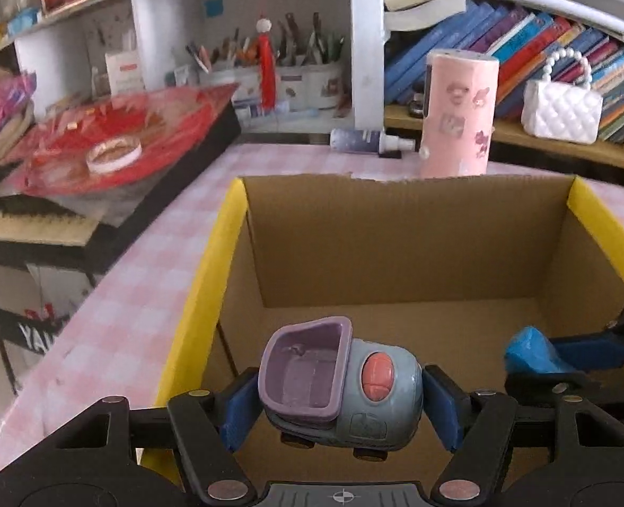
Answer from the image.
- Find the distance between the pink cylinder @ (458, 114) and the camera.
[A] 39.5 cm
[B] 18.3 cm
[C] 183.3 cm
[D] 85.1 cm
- A
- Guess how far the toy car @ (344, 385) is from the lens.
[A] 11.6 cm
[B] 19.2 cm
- A
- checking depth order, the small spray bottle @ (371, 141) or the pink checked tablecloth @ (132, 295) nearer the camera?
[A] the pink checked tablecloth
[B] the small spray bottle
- A
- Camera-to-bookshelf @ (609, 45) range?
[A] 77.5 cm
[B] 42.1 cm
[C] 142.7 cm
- B
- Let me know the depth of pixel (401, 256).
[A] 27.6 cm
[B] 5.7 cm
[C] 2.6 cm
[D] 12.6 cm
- A
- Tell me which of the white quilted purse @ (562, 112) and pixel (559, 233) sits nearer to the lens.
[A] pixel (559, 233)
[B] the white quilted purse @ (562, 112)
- A
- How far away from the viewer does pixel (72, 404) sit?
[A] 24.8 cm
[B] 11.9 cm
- A
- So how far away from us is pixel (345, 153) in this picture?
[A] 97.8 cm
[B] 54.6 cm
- B
